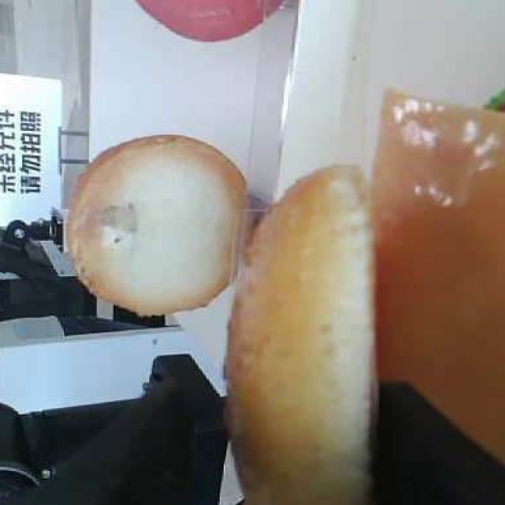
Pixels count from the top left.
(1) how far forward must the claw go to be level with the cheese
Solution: It's 0.024 m.
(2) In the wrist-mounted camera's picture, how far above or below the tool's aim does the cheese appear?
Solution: 0.037 m up in the tool frame.
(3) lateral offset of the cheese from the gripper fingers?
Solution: From here, 0.046 m right.
